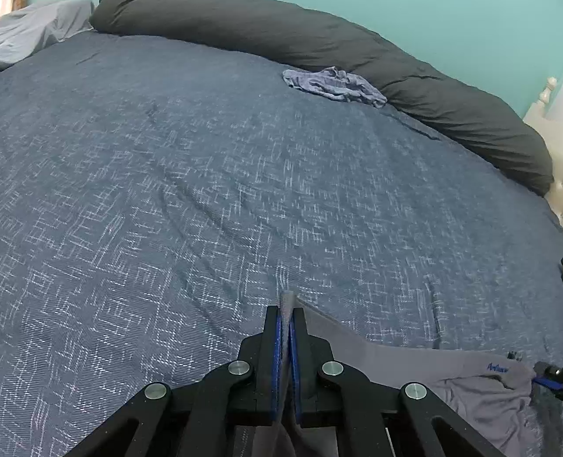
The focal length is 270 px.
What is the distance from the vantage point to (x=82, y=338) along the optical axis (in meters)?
0.121

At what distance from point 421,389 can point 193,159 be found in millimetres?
265

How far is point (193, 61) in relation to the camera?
0.495 m

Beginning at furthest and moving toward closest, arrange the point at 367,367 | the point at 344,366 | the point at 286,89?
the point at 286,89 → the point at 367,367 → the point at 344,366

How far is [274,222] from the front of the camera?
237mm

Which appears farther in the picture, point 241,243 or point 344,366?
point 241,243

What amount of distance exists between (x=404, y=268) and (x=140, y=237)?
24.1cm

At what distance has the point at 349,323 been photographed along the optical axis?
19.1 centimetres

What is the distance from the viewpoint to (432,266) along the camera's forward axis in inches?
10.58

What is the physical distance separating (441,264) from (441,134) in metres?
0.631

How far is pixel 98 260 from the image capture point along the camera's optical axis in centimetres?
15.7

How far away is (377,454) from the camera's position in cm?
4.1

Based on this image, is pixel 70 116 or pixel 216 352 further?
pixel 70 116

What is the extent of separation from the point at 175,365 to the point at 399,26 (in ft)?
3.954

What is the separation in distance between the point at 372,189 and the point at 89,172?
323 mm

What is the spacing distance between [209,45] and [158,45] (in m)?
0.143

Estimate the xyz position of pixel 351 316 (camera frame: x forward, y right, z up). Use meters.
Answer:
(0.196, 0.054, -0.067)

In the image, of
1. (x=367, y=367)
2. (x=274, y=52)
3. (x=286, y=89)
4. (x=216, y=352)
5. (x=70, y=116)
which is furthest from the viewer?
(x=274, y=52)

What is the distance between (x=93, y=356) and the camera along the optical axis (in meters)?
0.119

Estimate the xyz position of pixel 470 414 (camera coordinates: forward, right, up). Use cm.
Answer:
(15.9, 17.7, -16.9)

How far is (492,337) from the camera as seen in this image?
0.744 feet

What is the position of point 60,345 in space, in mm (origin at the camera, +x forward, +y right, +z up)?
(112, -136, -69)

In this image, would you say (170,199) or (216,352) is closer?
(216,352)
